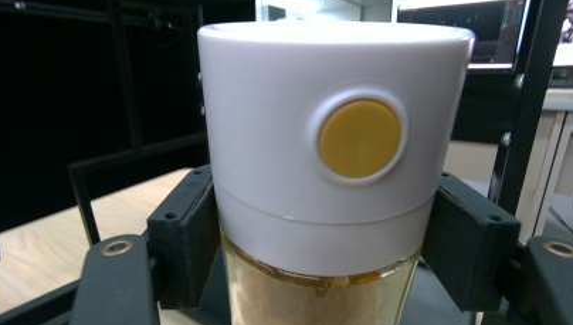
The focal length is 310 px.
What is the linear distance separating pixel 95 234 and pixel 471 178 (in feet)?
4.942

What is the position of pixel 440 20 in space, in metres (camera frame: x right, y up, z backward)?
(0.776, 0.716, -1.544)

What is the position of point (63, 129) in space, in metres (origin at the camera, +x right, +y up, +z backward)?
(-0.727, 0.106, -1.001)

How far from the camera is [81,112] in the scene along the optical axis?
1.045 meters

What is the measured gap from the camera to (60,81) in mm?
983

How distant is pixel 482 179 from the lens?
1380mm

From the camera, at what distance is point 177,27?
1.350 meters

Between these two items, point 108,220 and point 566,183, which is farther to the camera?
point 566,183

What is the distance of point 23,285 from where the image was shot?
290 millimetres

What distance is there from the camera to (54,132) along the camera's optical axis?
981 millimetres

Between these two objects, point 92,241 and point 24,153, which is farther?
point 24,153

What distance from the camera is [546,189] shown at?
4.101 ft

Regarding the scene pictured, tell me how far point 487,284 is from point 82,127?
4.068 feet

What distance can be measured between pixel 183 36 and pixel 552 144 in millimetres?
1596

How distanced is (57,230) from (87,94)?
842 millimetres

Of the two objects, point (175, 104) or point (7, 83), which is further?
point (175, 104)

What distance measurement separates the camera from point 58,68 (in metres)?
0.979

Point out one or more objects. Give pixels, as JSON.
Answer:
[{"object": "white lid", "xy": [334, 135]}]
